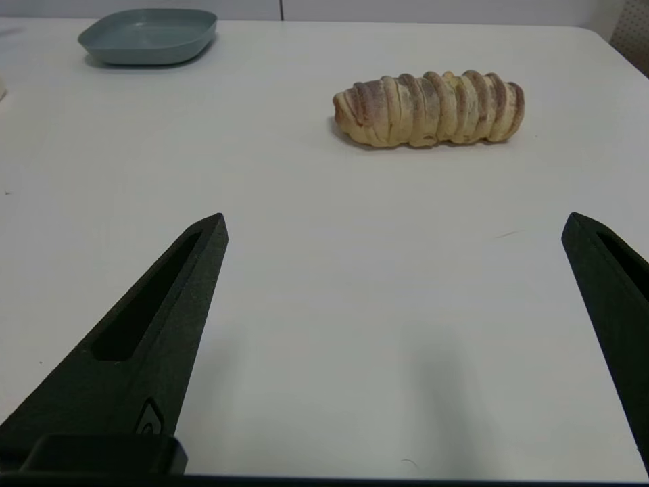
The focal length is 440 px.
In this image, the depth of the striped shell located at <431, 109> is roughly 326 millimeters.
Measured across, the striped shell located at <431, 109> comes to 57 millimeters.
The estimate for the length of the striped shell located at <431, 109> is 145 millimeters.
